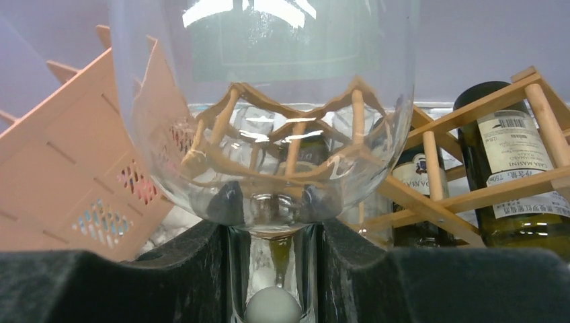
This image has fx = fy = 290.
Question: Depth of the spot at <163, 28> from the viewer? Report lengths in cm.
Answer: 9.5

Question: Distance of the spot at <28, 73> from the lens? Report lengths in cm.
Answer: 64.2

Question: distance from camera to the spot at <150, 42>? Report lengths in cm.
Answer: 9.7

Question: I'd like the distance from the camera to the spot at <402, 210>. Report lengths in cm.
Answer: 31.4

